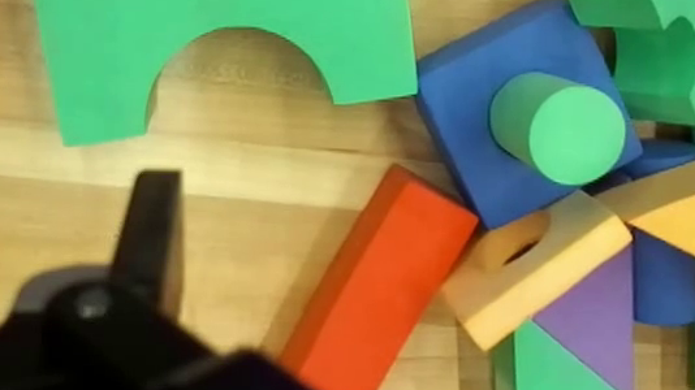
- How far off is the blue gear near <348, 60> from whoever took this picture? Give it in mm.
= no blue gear in this image
- Does point <55, 147> sit beyond the 800 mm mark from the camera? Yes or no?
= no
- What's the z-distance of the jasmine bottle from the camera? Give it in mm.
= no jasmine bottle in this image
- Camera distance of the green cylinder? Give it in mm.
= 366
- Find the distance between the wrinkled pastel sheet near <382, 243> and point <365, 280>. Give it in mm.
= can't see any wrinkled pastel sheet
- Q: distance between point <142, 204> and point <171, 103>? Give it in mm.
= 295
- How far away does the blue block near <461, 111> sit from the point where this was shot? Give it in mm.
= 408
